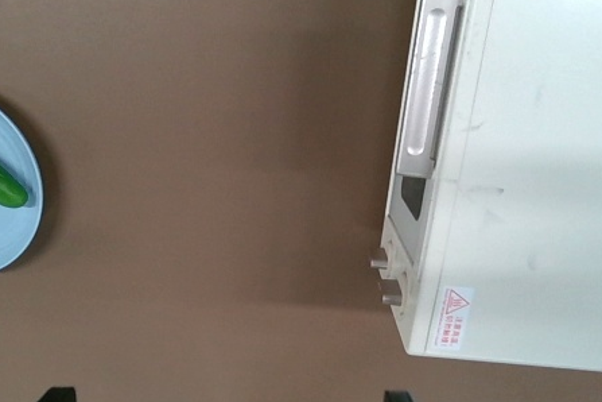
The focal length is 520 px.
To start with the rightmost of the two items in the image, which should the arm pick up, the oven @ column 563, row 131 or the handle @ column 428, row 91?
the oven
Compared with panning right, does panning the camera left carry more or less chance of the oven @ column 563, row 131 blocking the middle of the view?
less
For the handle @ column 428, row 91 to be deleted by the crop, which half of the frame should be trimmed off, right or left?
right
